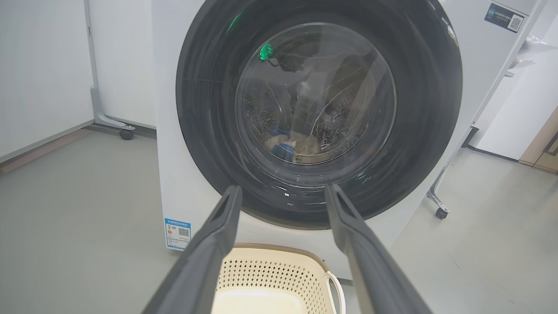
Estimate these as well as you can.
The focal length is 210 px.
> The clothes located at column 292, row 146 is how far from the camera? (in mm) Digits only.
389
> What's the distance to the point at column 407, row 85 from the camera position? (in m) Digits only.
0.336
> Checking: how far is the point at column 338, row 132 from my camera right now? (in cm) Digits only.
38.0
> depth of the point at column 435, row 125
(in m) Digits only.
0.344
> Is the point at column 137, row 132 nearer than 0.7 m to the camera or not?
No.
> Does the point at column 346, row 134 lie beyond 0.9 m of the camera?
No.
